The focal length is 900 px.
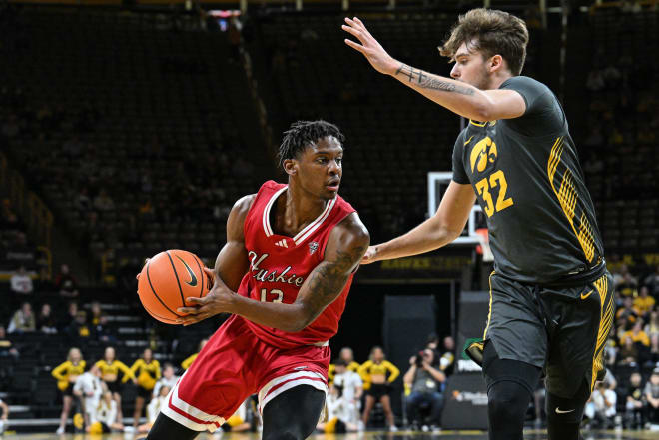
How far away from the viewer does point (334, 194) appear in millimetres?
4410

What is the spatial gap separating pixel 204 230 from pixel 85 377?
6.21 metres

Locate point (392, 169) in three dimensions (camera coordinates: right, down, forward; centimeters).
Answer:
(164, -131, 2333)

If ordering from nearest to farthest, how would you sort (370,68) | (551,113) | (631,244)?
(551,113)
(631,244)
(370,68)

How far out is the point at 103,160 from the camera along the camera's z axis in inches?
911

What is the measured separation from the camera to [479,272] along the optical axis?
15195 millimetres

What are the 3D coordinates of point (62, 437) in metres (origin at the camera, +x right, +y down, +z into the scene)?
(-4.21, 3.43, 14.22)

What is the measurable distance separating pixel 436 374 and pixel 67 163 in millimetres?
12159

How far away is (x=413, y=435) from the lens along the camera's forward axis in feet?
44.3

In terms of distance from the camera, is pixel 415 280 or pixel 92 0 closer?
pixel 415 280

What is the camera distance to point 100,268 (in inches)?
818

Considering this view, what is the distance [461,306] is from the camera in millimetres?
12711

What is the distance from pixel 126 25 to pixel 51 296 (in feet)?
37.4

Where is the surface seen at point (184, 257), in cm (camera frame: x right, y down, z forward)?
(-69, 18, 430)

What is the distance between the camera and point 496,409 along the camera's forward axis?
12.0ft

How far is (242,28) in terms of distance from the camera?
2662cm

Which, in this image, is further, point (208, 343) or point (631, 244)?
point (631, 244)

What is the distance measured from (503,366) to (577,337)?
1.33ft

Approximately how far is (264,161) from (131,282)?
6.17m

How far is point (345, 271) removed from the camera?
4375 millimetres

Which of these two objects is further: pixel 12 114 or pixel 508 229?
pixel 12 114

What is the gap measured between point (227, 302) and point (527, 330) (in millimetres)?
1312

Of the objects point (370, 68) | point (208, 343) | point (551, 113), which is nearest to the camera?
point (551, 113)
